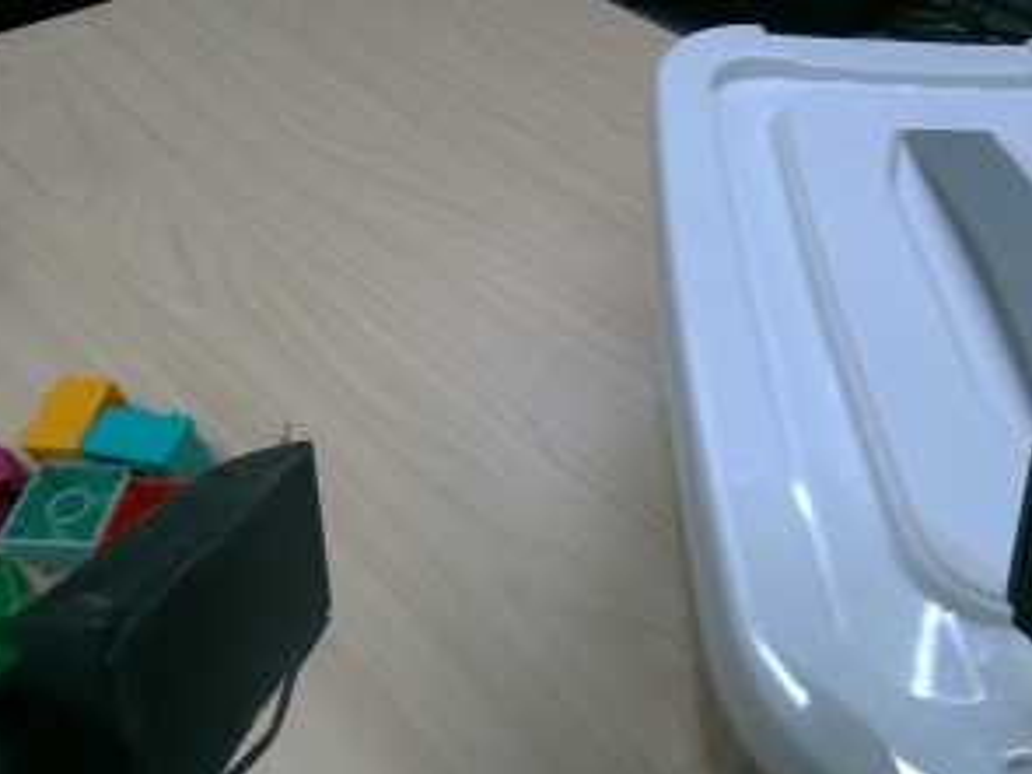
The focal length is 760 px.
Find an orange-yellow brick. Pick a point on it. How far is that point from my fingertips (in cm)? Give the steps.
Where the fingertips would meet: pixel (660, 464), depth ~ 11.2 cm
Orange-yellow brick: pixel (85, 394), depth ~ 26.9 cm
Forward = object depth - fingertip depth = 26.9 - 11.2 = 15.7 cm
Right of the fingertips ~ -19.2 cm
Down from the fingertips ~ -1.6 cm
Distance = sqrt(forward**2 + right**2 + down**2) = sqrt(15.7**2 + (-19.2)**2 + (-1.6)**2) = 24.9 cm
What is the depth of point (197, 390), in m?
0.311
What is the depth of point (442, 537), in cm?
27.7
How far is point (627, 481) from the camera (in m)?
0.296
